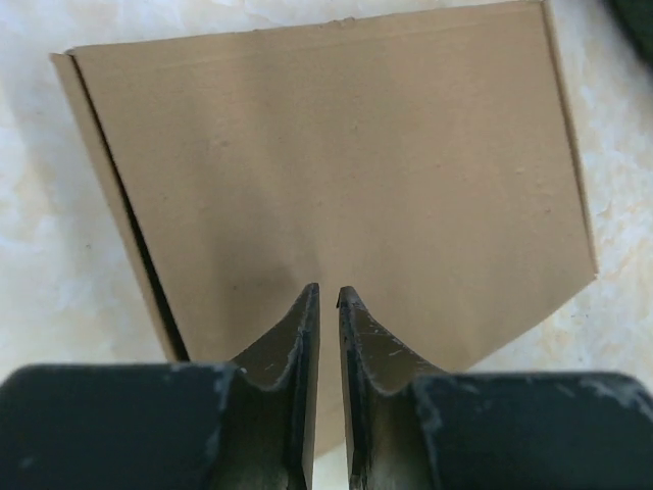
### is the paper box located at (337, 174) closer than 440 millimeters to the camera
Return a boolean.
true

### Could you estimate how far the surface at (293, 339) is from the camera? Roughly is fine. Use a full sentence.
The distance from the camera to the surface at (293, 339) is 94 millimeters.

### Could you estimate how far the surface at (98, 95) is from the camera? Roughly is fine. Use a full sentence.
In camera coordinates, the surface at (98, 95) has a depth of 147 millimeters.

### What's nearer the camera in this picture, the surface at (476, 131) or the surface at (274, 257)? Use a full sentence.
Of the surface at (476, 131) and the surface at (274, 257), the lower depth value goes to the surface at (274, 257).

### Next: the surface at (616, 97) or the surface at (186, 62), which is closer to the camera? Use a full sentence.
In the comparison between the surface at (616, 97) and the surface at (186, 62), the closer to the camera is the surface at (186, 62).

